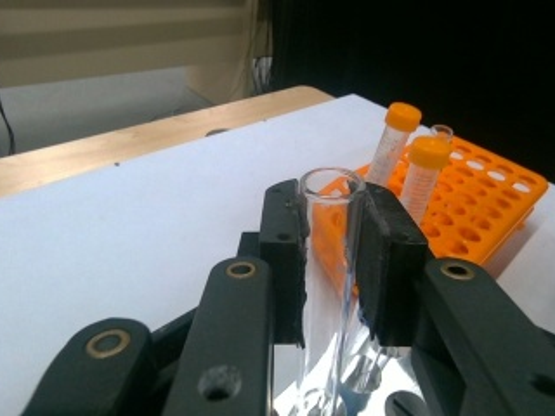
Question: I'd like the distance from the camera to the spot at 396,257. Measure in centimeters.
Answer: ~7.7 centimeters

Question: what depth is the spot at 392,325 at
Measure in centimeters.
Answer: ~8.1 centimeters

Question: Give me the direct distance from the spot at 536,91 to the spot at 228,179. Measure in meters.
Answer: ~0.919 meters

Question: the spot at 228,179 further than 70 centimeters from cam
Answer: nope

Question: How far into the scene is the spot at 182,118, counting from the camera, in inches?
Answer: ~20.2 inches

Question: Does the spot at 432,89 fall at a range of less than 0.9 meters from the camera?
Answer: nope

